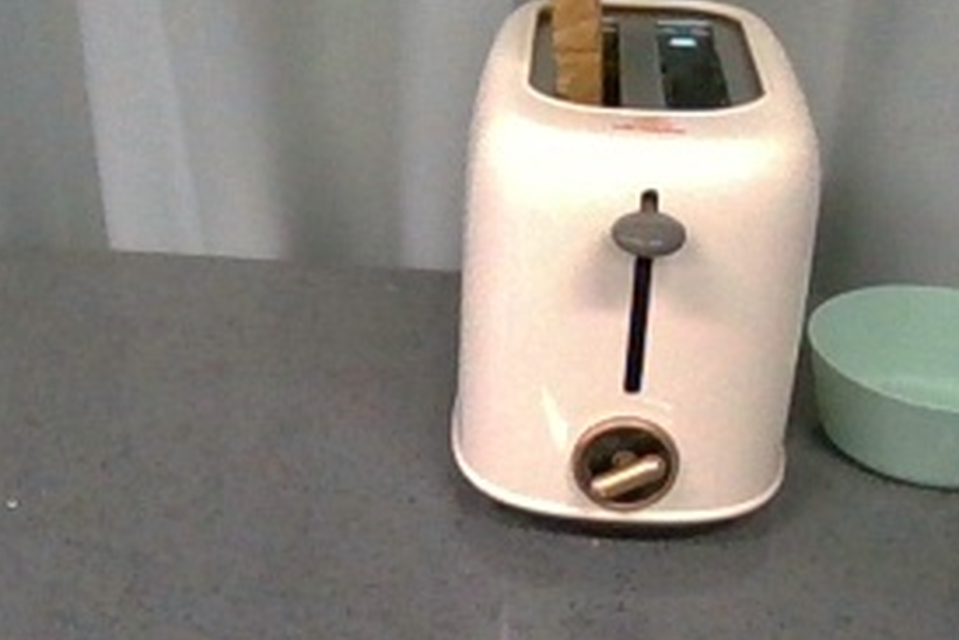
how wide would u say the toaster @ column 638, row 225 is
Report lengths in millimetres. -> about 125mm
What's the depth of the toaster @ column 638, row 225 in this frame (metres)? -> about 0.47m
